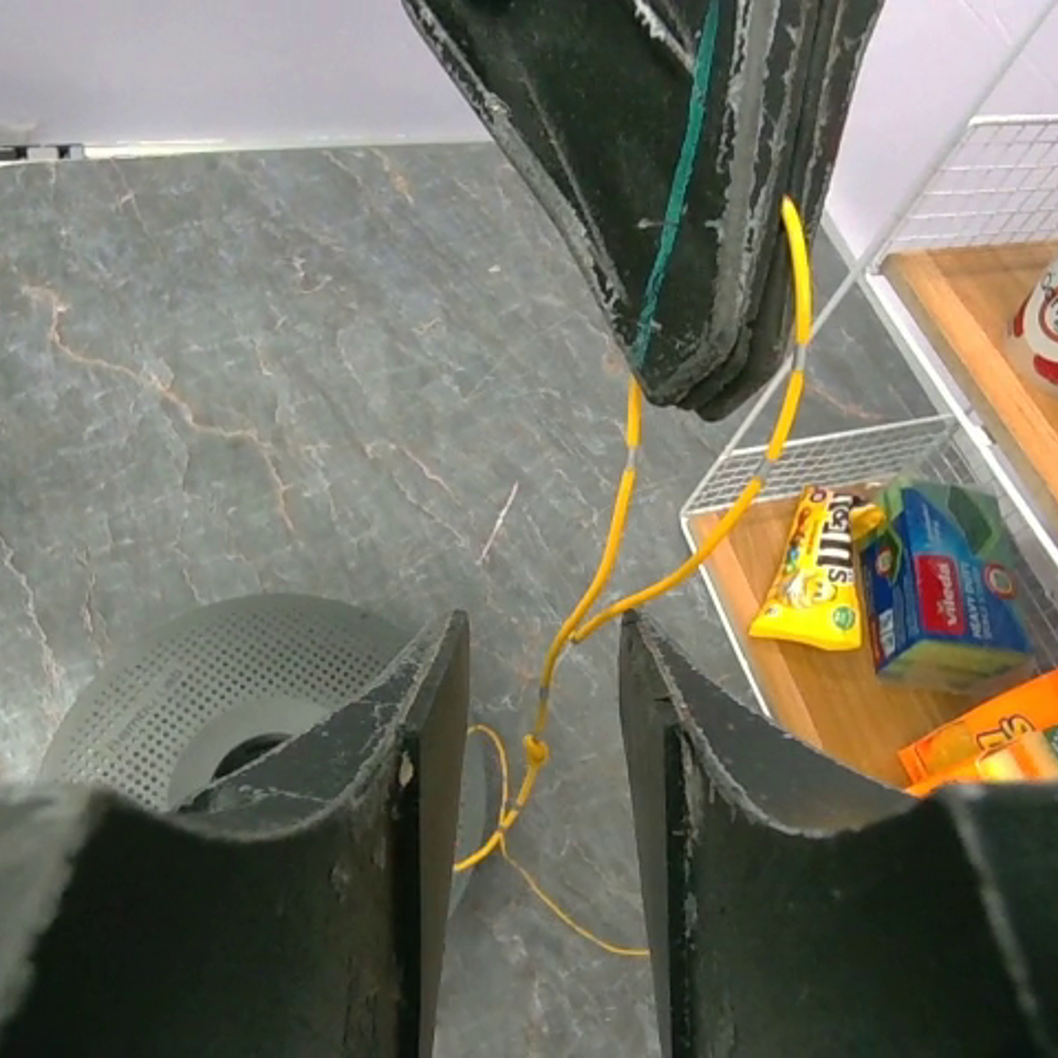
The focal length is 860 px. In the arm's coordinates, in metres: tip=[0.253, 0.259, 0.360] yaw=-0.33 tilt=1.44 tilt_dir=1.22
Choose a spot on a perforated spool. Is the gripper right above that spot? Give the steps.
Perforated spool: at (261, 666)
Going straight down, the gripper lands at: (540, 635)
Gap right in the image: about -0.079 m
Gap up in the image: about 0.104 m, ignoring height (the point only appears below the landing spot because of the viewpoint)
Image right, in the arm's axes = (cos(yaw), sin(yaw)) = (cos(-0.33), sin(-0.33)) = (0.946, -0.324)
Image up, in the arm's axes = (-sin(yaw), cos(yaw)) = (0.324, 0.946)
Move = gap right * image right + gap up * image up = -0.079 * (0.946, -0.324) + 0.104 * (0.324, 0.946) = (-0.041, 0.124) m
New position = tip + move = (0.253, 0.259) + (-0.041, 0.124) = (0.212, 0.383) m
Length of the move = sqrt((-0.041)^2 + 0.124^2) = 0.131 m
Lined up (within 0.02 m)? 0.131 >= 0.02, so no
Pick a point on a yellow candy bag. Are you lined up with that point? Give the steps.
Yellow candy bag: at (814, 605)
Going straight down, the gripper lands at: (540, 635)
Gap right in the image: about 0.240 m
Gap up in the image: about 0.181 m
Image right, in the arm's axes = (cos(yaw), sin(yaw)) = (cos(-0.33), sin(-0.33)) = (0.946, -0.324)
Image up, in the arm's axes = (-sin(yaw), cos(yaw)) = (0.324, 0.946)
Move = gap right * image right + gap up * image up = 0.240 * (0.946, -0.324) + 0.181 * (0.324, 0.946) = (0.286, 0.093) m
New position = tip + move = (0.253, 0.259) + (0.286, 0.093) = (0.539, 0.352) m
Length of the move = sqrt(0.286^2 + 0.093^2) = 0.301 m
Lined up (within 0.02 m)? 0.301 >= 0.02, so no
